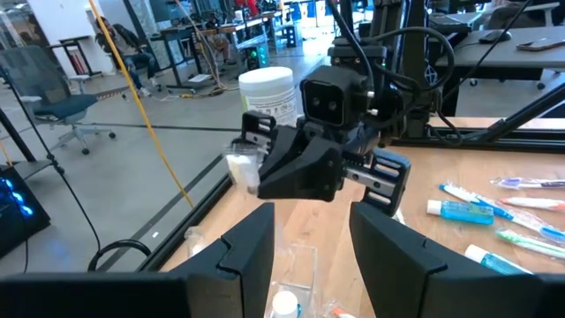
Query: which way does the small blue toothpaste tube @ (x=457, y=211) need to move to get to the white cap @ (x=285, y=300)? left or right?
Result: Left.
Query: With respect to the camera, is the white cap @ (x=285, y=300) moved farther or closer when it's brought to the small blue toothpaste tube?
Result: Farther.
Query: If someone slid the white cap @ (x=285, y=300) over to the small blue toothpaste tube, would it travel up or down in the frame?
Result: Up.
